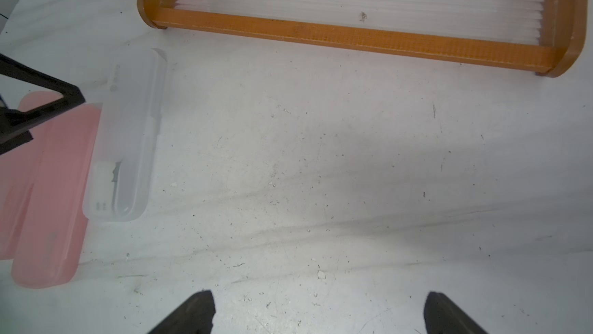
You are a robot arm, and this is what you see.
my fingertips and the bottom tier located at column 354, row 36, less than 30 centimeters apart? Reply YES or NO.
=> YES
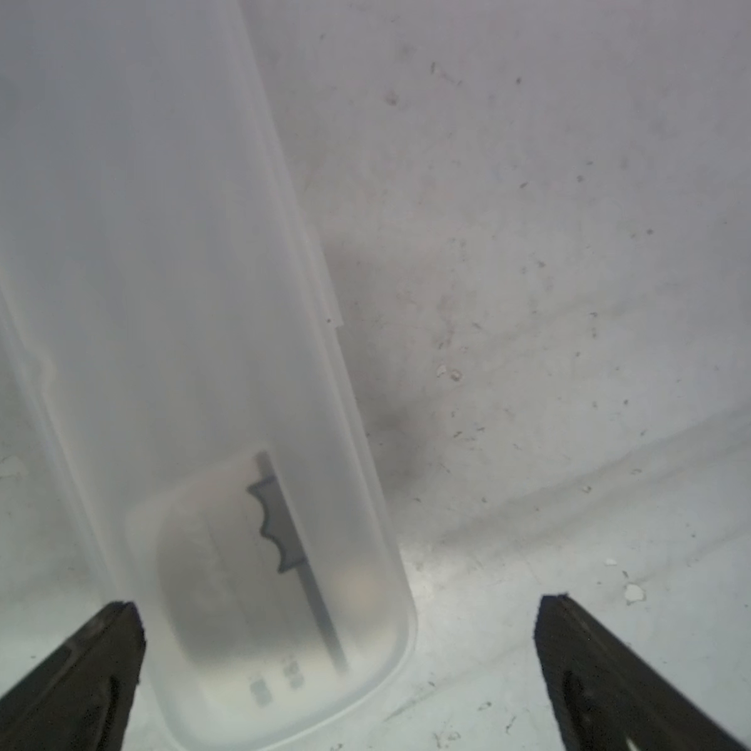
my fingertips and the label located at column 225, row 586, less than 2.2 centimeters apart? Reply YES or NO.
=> NO
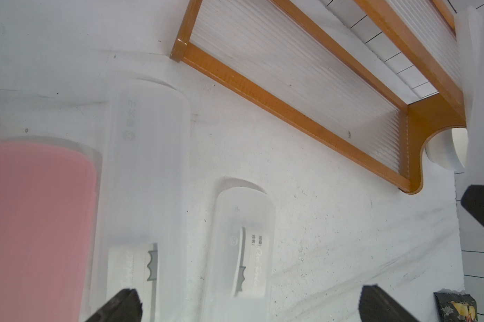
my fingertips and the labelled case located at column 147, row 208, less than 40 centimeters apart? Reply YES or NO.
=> YES
